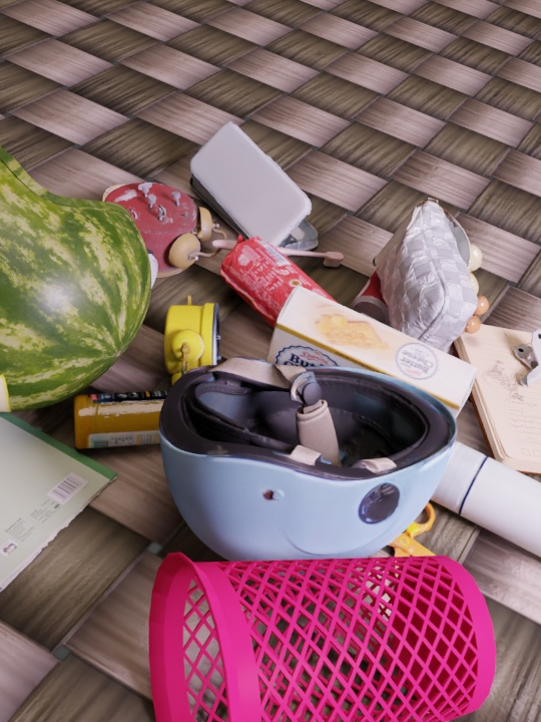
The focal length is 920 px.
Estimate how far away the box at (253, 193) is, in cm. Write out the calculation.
Edge pixels: (203, 144), (310, 249)
Real span parallel to the image plane ≈ 19.9 cm
Span in the image = √((310 − 203)² + (249 − 144)²) = 150 px
Depth = focal length × real span ÷ span in the image = 920 × 19.9 ÷ 150 = 122.1 cm
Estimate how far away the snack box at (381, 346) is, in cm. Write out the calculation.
Edge pixels: (276, 320), (475, 378)
Real span parallel to the image plane ≈ 21.6 cm
Span in the image = √((475 − 276)² + (378 − 320)²) = 207 px
Depth = focal length × real span ÷ span in the image = 920 × 21.6 ÷ 207 = 96.0 cm
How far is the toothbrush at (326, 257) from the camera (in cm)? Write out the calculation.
Edge pixels: (209, 245), (343, 260)
Real span parallel to the image plane ≈ 17.0 cm
Span in the image = √((343 − 209)² + (260 − 245)²) = 135 px
Depth = focal length × real span ÷ span in the image = 920 × 17.0 ÷ 135 = 115.9 cm
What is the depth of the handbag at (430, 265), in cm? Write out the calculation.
Edge pixels: (397, 230), (484, 312)
Real span parallel to the image plane ≈ 13.7 cm
Span in the image = √((484 − 397)² + (312 − 230)²) = 120 px
Depth = focal length × real span ÷ span in the image = 920 × 13.7 ÷ 120 = 105.0 cm
